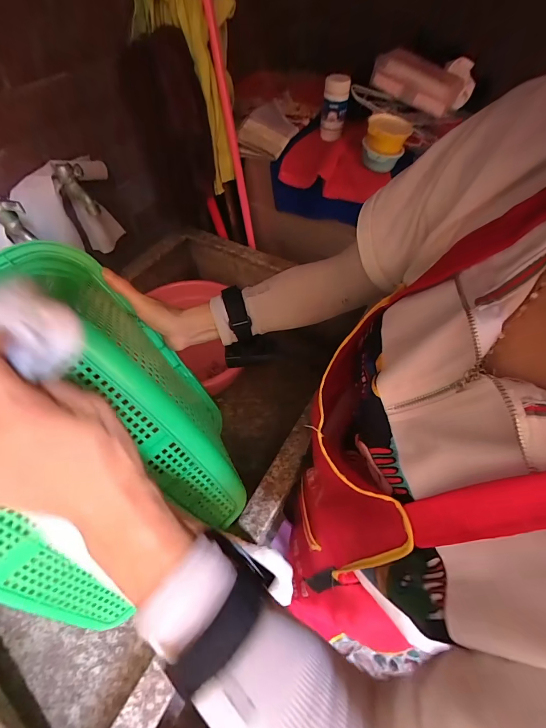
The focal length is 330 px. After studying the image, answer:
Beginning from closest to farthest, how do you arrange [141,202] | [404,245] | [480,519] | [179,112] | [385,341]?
[480,519] → [385,341] → [404,245] → [179,112] → [141,202]

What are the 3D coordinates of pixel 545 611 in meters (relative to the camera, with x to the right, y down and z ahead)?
(0.117, 0.106, 0.140)

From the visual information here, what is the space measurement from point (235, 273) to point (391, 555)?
829 millimetres

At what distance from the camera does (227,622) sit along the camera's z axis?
6.96 inches

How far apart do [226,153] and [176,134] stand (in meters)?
0.130

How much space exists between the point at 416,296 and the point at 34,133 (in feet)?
2.204

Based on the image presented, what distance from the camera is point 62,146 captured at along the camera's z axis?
59.6 centimetres

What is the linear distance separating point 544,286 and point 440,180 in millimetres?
120

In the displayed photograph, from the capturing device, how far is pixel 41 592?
0.292 m

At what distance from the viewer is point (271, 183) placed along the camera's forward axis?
2.585ft

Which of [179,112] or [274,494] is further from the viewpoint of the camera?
[179,112]

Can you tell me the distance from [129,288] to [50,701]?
0.512 m

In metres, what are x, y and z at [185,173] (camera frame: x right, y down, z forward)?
(-0.208, -0.452, 0.780)

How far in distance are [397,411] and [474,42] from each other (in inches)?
50.76

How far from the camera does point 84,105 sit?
608 millimetres

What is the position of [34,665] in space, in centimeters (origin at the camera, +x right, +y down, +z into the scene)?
(-30.9, 39.0, 42.5)

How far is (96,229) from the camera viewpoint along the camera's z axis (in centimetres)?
62.8

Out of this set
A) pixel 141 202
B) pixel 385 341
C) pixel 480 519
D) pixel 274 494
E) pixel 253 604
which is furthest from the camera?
pixel 141 202

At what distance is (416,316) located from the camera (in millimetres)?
229

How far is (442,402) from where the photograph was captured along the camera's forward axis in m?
0.208

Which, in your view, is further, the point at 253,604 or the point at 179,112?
the point at 179,112

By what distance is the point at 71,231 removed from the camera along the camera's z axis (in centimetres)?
60.7
